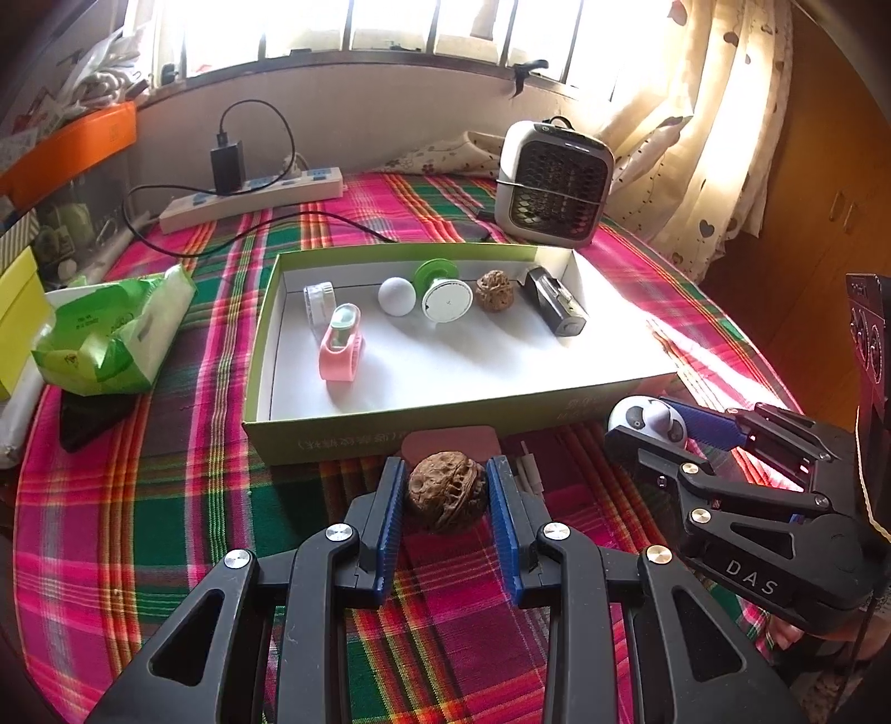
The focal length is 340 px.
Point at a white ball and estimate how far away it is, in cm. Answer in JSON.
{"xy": [397, 297], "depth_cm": 21.7}
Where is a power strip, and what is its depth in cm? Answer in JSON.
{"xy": [317, 184], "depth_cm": 35.5}
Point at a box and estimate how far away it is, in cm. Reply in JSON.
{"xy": [499, 370], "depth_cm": 20.9}
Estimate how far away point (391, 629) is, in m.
0.11
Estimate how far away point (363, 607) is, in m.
0.06
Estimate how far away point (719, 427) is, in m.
0.13
